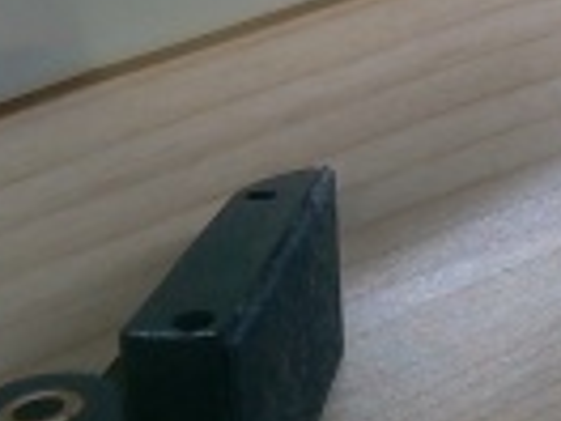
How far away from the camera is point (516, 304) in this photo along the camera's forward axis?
11.3 centimetres

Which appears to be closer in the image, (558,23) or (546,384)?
(546,384)

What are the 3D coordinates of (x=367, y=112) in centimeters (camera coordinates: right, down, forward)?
(1.2, -1.3, 12.6)

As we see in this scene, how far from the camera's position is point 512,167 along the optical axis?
0.399 feet

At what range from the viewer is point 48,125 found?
127 mm

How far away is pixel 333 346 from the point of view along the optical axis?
0.108 m

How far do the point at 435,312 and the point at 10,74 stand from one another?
59 mm

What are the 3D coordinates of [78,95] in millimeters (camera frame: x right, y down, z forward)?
(-25, -15, 128)

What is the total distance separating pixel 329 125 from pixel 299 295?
0.048m

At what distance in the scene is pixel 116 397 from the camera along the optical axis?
7.2cm

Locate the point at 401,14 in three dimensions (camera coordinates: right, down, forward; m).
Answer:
(0.018, -0.029, 0.134)

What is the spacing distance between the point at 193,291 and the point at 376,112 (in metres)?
0.058

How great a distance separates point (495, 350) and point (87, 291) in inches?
1.91

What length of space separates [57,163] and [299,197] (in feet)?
0.148

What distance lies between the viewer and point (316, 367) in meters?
0.086

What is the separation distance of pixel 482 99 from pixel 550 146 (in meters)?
0.012

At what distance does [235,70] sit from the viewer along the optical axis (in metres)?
0.130

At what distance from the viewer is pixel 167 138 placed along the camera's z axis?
0.411 ft

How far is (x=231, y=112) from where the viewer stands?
127mm
